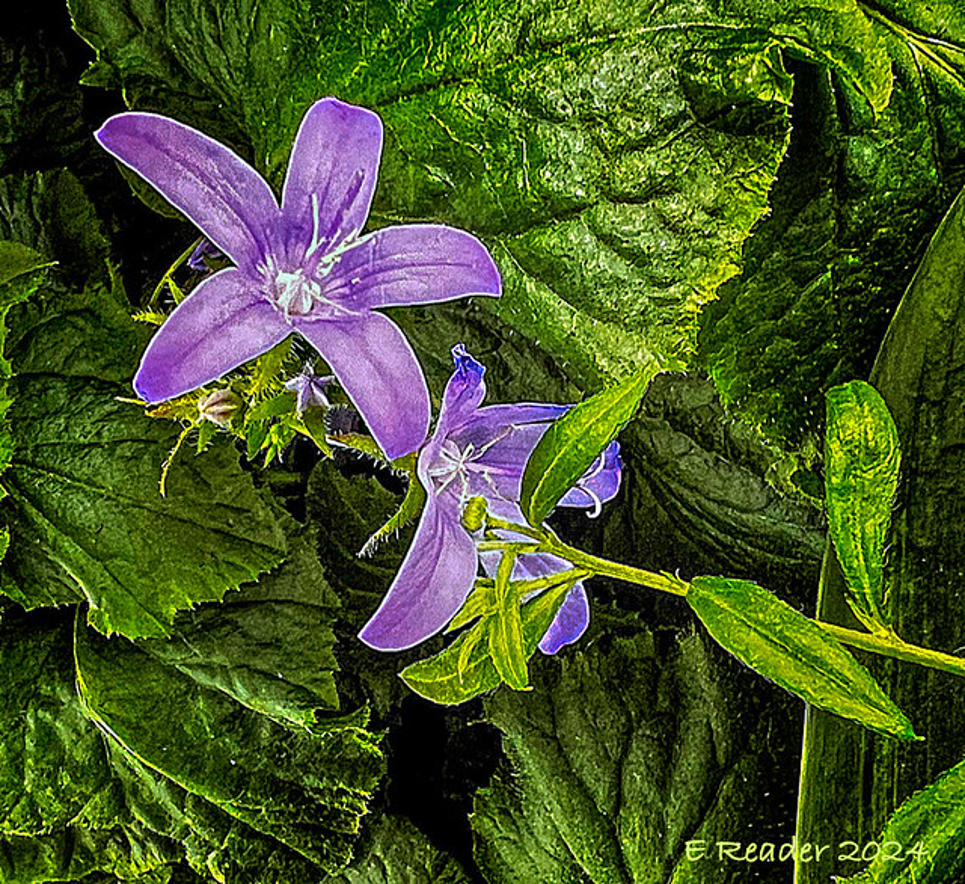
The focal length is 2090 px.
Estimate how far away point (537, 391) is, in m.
0.231
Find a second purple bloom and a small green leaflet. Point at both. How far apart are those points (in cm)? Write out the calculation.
Second purple bloom: pixel (492, 478), depth ≈ 19.2 cm
Small green leaflet: pixel (861, 492), depth ≈ 18.6 cm
Offset in the image plane ≈ 3.3 cm
Depth offset = 19.2 − 18.6 = 0.6 cm
Straight-line distance = √(offset in the image plane² + depth offset²) = √(3.3² + 0.6²) = 3.4 cm
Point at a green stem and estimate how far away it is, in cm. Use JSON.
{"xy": [591, 560], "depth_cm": 17.9}
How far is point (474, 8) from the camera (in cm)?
19.5
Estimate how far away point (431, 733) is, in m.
0.240
